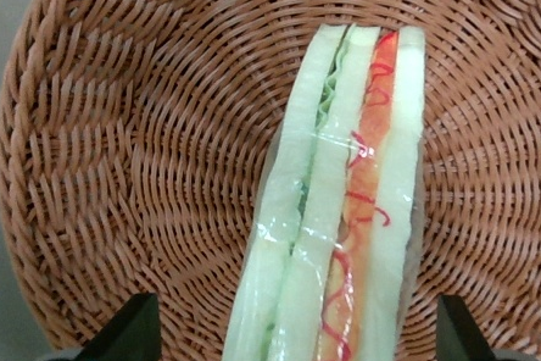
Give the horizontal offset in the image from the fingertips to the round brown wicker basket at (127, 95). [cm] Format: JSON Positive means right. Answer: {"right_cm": -9.1}
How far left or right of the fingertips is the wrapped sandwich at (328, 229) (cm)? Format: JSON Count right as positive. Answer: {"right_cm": 0.9}
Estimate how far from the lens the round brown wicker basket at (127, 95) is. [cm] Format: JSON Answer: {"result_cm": 23.4}
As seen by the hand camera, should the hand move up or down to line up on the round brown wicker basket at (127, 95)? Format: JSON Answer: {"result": "up"}
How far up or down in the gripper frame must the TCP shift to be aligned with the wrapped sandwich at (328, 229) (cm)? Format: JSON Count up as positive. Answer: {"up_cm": 3.1}
